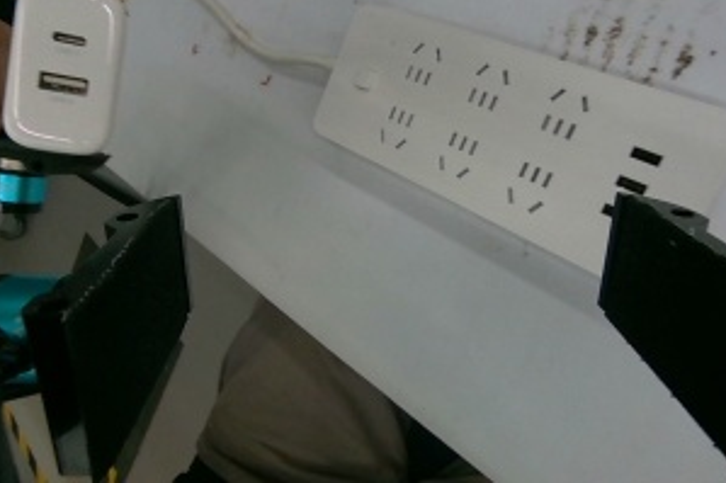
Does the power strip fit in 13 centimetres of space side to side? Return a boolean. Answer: True
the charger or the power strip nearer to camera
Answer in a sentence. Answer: Weighing the charger against the power strip for camera distance, the nearer is the charger.
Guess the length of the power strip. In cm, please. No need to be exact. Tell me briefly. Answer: The length of the power strip is about 21 centimetres.
